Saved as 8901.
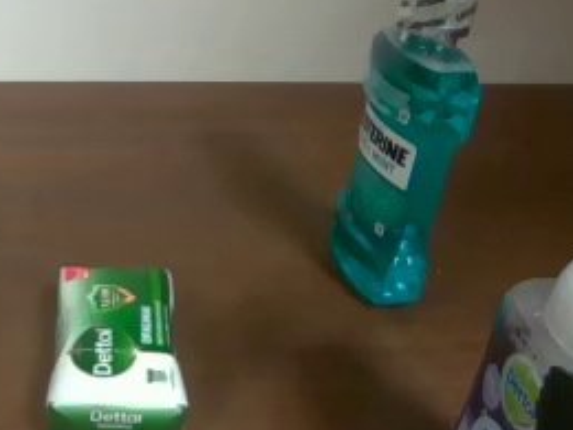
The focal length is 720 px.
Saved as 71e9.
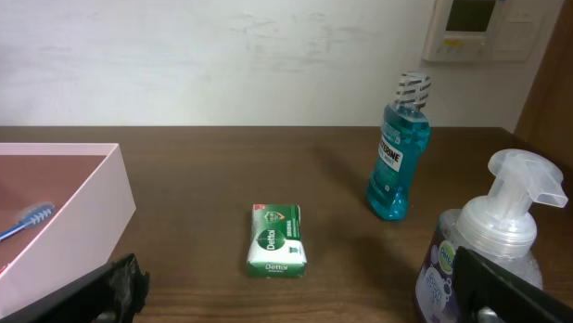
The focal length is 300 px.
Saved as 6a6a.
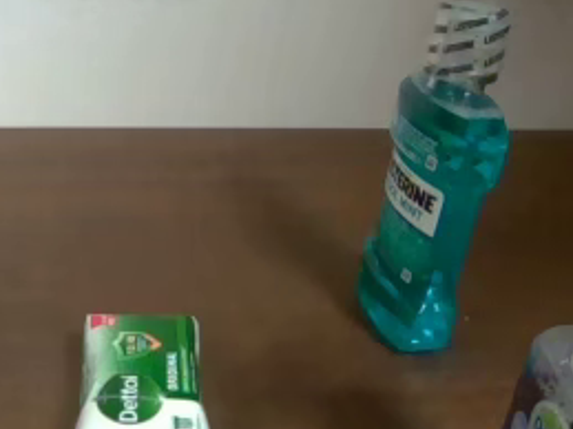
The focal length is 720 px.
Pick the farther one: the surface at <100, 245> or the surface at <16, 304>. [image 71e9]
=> The surface at <100, 245>.
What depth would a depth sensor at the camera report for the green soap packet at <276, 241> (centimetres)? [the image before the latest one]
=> 29.9 cm.
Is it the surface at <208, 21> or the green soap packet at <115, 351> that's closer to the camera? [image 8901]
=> The green soap packet at <115, 351>.
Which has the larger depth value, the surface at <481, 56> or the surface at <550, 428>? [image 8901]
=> The surface at <481, 56>.
